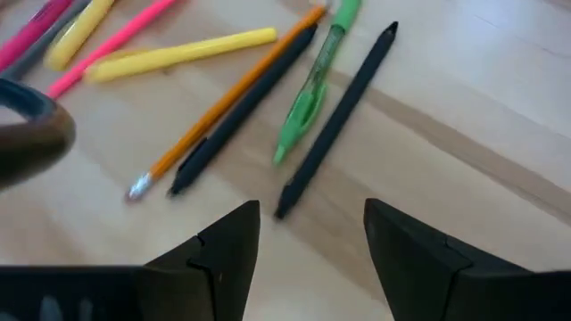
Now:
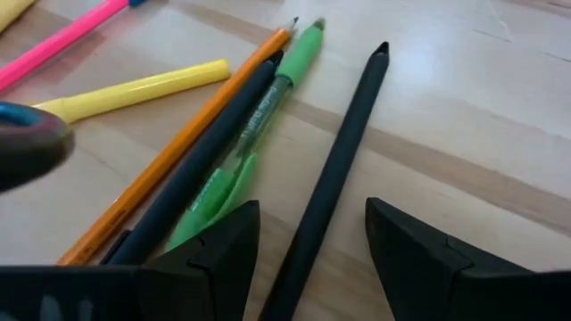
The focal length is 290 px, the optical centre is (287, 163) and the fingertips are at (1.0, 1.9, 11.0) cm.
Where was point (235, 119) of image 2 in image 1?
[278, 73]
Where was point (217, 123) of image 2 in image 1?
[266, 74]
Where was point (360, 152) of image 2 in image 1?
[363, 106]
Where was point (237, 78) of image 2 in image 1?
[283, 42]
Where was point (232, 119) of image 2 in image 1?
[276, 72]
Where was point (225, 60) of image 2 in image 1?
[274, 27]
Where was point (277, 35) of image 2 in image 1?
[315, 9]
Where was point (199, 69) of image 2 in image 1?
[256, 33]
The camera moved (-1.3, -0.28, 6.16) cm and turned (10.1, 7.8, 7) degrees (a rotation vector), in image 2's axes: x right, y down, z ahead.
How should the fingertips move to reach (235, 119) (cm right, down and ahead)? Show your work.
Same point in image 1: (278, 73)
Lens distortion: small, but there's too little parallax to triangulate reliably
Depth by eye ≈ 12.3 cm
Right of the camera = (x - centre x) × depth / focal length = (235 - 287) × 12.3 / 290 = -2.2 cm
Down from the camera = (y - centre y) × depth / focal length = (119 - 163) × 12.3 / 290 = -1.9 cm
Offset = (right, down, depth) - fingertips = (-2.2, -1.9, 12.3) - (1.0, 1.9, 11.0) = (-3.2, -3.8, 1.3) cm
Between the fingers? no
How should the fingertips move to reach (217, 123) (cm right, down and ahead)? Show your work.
Same point in image 1: (266, 74)
Lens distortion: small, but there's too little parallax to triangulate reliably
Depth by eye ≈ 12.2 cm
Right of the camera = (x - centre x) × depth / focal length = (217 - 287) × 12.2 / 290 = -2.9 cm
Down from the camera = (y - centre y) × depth / focal length = (123 - 163) × 12.2 / 290 = -1.7 cm
Offset = (right, down, depth) - fingertips = (-2.9, -1.7, 12.2) - (1.0, 1.9, 11.0) = (-3.9, -3.6, 1.2) cm
Between the fingers? no
